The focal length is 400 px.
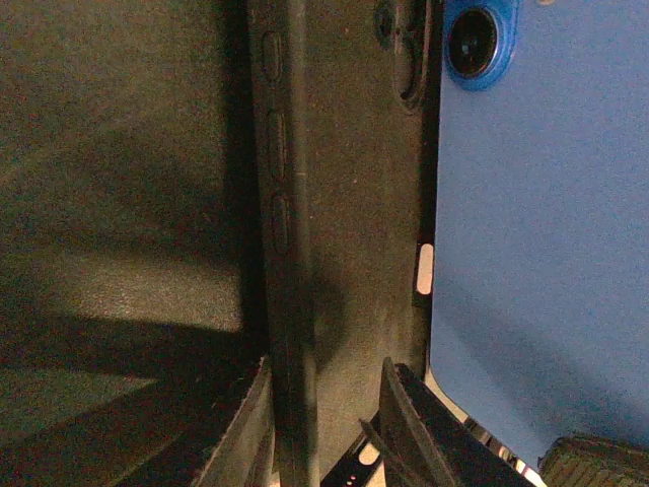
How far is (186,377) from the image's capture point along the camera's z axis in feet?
0.269

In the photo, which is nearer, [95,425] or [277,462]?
[95,425]

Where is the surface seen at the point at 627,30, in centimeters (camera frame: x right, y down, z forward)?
(5.5, -3.9, 7.2)

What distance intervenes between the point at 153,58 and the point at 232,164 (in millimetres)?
23

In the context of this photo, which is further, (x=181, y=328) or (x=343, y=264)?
(x=343, y=264)

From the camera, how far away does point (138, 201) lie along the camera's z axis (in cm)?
6.6

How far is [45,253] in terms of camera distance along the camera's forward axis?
5.8 cm

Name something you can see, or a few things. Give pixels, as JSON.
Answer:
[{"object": "case", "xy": [345, 203]}]

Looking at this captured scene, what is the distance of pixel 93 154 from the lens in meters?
0.060

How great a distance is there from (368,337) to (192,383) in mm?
56

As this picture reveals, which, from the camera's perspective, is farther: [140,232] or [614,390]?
[614,390]

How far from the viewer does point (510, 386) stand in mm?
114

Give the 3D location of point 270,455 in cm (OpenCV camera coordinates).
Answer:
(-1.3, 4.9, 9.4)

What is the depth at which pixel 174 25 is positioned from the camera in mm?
64

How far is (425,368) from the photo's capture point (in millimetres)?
151

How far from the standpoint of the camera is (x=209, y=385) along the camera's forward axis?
87 millimetres

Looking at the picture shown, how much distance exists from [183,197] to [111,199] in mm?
13

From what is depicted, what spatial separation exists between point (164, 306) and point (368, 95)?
2.63 inches
